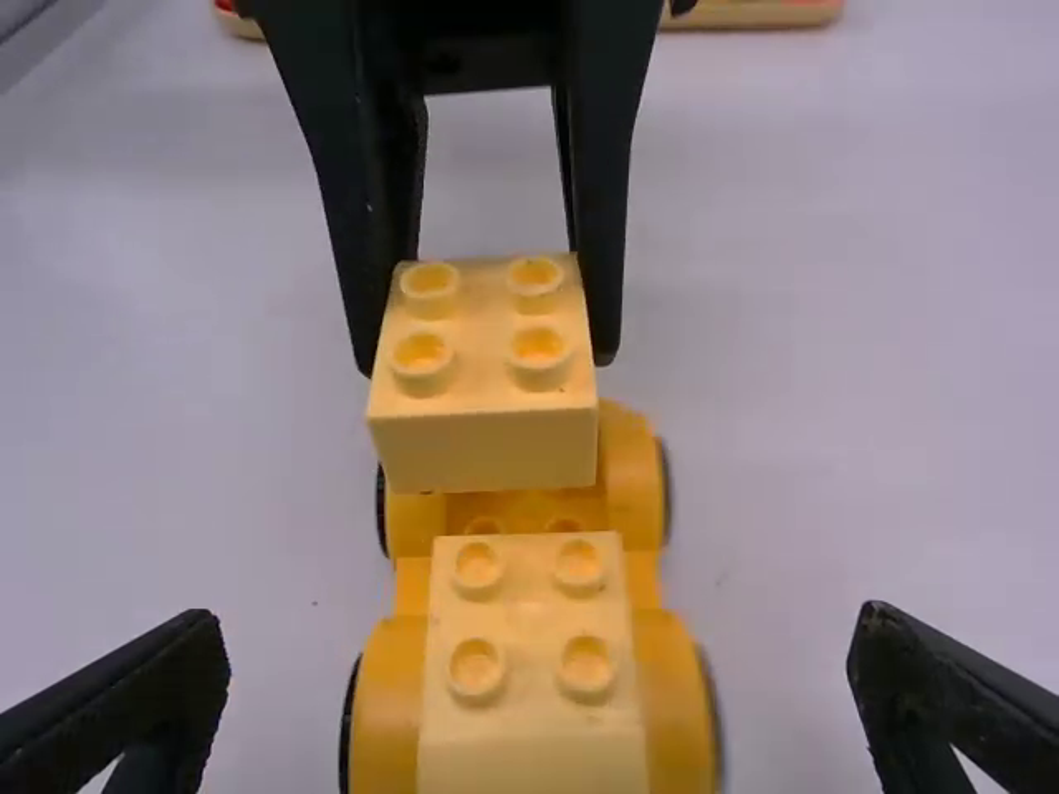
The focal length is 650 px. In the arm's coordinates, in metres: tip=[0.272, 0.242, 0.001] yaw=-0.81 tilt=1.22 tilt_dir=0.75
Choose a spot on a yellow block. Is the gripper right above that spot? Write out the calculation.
Yellow block: at (483, 449)
Spot straight below the gripper: (536, 649)
Error right in the picture ≈ -0.008 m
Error up in the picture ≈ 0.020 m
Picture right, in the arm's axes = (cos(yaw), sin(yaw)) = (cos(-0.81), sin(-0.81)) = (0.689, -0.724)
Picture up, in the arm's axes = (-sin(yaw), cos(yaw)) = (0.724, 0.689)
Move = error right × picture right + error up × picture up = -0.008 × (0.689, -0.724) + 0.020 × (0.724, 0.689) = (0.009, 0.020) m
Target = tip + move = (0.272, 0.242) + (0.009, 0.020) = (0.281, 0.262) m
Length of the move = √(0.009² + 0.020²) = 0.022 m
Lined up (within 0.02 m)? 0.022 ≥ 0.02, so no
